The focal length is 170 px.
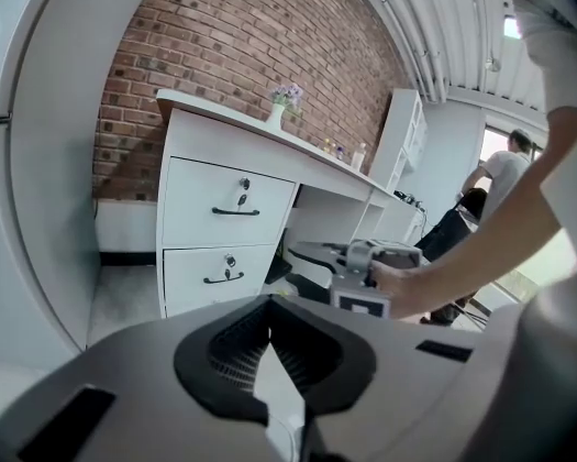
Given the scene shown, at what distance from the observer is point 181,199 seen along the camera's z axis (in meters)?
0.268

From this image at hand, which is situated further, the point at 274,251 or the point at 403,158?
the point at 403,158

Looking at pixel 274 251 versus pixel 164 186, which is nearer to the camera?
pixel 164 186

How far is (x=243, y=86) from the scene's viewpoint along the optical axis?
2.063 ft

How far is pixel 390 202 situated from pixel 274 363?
162.7cm

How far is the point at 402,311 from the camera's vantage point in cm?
16.0

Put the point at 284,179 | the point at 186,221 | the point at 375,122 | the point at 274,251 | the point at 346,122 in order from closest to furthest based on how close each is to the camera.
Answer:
the point at 186,221
the point at 284,179
the point at 274,251
the point at 346,122
the point at 375,122

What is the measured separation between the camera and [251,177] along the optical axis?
33.7 centimetres

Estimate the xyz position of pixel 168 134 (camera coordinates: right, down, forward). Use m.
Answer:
(-0.191, -0.153, 0.200)

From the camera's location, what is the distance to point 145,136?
491 millimetres

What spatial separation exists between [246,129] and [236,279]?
39.6 centimetres

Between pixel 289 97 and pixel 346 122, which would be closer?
pixel 289 97

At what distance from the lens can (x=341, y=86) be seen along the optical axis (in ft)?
3.193

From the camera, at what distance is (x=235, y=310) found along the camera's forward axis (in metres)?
0.083

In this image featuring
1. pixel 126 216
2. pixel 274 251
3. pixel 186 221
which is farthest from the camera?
pixel 126 216

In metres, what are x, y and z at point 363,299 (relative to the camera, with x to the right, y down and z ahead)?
(0.070, 0.064, 0.146)

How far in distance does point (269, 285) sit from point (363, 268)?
0.869 meters

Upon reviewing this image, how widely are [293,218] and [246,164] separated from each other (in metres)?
0.839

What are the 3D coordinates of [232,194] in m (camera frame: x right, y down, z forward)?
(-0.117, -0.077, 0.328)

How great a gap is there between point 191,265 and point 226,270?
0.277 feet

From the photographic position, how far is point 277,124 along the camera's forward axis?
2.236 ft

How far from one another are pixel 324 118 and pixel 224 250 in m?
1.158

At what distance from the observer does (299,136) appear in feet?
3.254
